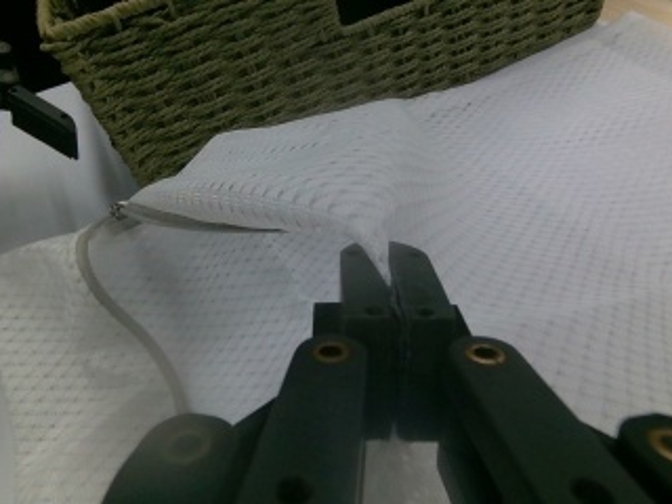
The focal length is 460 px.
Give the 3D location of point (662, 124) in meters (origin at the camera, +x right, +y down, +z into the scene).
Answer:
(0.197, -0.077, 0.271)

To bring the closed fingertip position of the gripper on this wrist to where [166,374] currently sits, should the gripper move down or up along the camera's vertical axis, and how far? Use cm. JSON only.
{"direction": "down", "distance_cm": 5.2}

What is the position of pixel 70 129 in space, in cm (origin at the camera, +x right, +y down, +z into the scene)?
(-14.3, -6.6, 24.5)

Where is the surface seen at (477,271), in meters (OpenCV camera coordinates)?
(0.071, 0.010, 0.227)

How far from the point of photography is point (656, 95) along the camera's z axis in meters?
0.288

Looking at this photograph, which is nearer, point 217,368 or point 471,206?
point 217,368

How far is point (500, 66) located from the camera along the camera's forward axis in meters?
0.342

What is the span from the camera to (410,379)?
0.265 feet

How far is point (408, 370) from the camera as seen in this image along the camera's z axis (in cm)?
8.1

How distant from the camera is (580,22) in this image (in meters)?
0.349

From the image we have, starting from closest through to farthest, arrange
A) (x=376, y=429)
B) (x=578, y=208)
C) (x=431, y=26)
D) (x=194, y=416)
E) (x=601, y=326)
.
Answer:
(x=194, y=416) < (x=376, y=429) < (x=601, y=326) < (x=578, y=208) < (x=431, y=26)

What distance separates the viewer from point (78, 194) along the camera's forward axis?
327 millimetres

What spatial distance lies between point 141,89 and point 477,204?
0.196 meters

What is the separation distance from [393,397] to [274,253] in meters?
0.165

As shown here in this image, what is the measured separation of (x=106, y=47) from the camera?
0.227 m

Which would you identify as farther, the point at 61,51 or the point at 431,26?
the point at 431,26

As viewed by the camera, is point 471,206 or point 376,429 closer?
point 376,429

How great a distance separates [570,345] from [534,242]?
5.9 centimetres

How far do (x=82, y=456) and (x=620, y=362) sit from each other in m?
0.234

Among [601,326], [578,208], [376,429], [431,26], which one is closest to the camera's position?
[376,429]

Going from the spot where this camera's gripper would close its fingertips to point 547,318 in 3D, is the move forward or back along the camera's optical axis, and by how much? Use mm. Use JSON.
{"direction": "forward", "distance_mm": 93}

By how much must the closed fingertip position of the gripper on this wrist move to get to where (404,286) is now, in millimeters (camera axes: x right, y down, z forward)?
(4, 1, -21)

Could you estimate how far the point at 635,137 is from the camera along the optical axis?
0.883 ft

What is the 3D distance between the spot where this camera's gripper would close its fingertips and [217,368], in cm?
13.2

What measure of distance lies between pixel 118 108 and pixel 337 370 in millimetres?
235

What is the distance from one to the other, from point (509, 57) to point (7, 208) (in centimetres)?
38.8

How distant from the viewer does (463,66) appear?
32.8 cm
